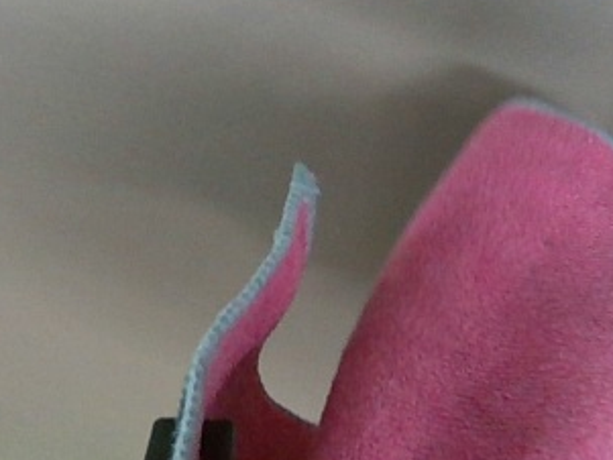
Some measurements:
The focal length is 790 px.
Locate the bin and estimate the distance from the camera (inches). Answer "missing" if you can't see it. missing
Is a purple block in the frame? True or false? false
Where in the image can you see the cloth? Answer "missing" if you can't see it. <508, 332>
closer to camera: the point at <432, 39> or the point at <491, 432>? point at <491, 432>
How far does the point at <585, 121> lie from the point of view of this shot in inches? Just the number. 13.8
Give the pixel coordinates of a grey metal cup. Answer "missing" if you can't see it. missing
